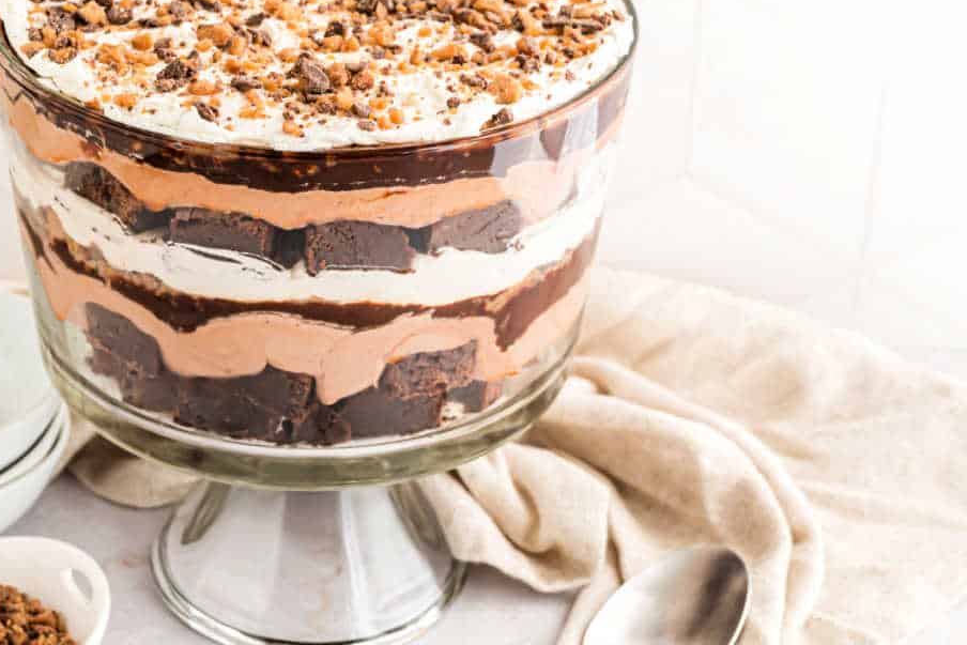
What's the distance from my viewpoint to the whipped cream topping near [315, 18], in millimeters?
733
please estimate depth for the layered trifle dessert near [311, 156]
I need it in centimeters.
64.5
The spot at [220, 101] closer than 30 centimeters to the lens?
No.
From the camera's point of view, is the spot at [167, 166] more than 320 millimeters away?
Yes.
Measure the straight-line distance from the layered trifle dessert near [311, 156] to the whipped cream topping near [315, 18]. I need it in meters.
0.099
